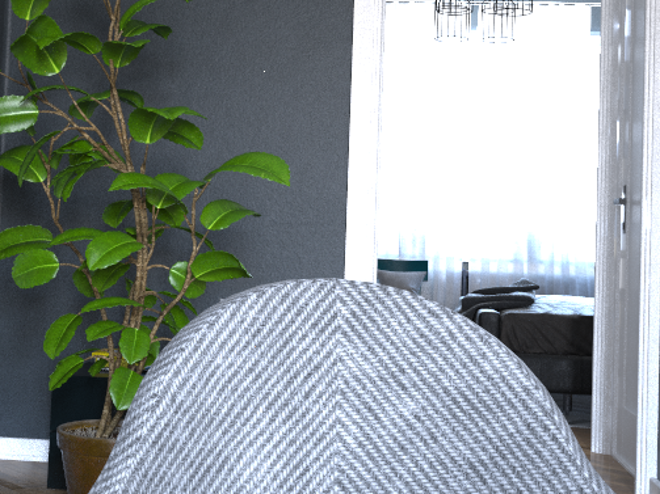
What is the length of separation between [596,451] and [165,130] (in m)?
2.79

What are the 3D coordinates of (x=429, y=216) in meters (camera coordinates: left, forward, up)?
(-0.75, 8.90, 0.23)

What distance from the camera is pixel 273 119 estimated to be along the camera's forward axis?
4398 millimetres

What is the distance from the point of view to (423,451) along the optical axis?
1.27 m

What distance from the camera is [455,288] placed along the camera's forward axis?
29.1 ft

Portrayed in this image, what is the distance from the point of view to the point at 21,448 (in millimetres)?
4423

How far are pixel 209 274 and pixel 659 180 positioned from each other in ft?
6.10

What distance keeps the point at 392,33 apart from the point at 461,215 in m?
1.49

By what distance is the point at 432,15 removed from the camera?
29.2 feet

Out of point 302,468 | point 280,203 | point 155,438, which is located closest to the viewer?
point 155,438

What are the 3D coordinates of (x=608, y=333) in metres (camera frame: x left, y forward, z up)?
(-1.22, 5.21, -0.38)

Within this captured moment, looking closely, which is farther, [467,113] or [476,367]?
[467,113]

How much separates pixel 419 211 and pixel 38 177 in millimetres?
5532

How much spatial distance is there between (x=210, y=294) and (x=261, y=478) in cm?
320

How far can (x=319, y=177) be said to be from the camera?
14.4ft

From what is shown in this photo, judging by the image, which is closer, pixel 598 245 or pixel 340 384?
pixel 340 384

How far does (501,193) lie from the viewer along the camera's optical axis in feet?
29.0

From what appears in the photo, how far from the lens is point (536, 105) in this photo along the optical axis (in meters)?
8.84

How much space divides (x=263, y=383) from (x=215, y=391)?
2.4 inches

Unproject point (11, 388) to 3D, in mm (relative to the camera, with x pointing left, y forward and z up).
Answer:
(1227, 4454, -545)

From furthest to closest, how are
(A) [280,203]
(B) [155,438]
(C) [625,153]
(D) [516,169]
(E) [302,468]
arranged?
(D) [516,169] > (C) [625,153] > (A) [280,203] > (E) [302,468] > (B) [155,438]

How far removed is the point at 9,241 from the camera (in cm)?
354
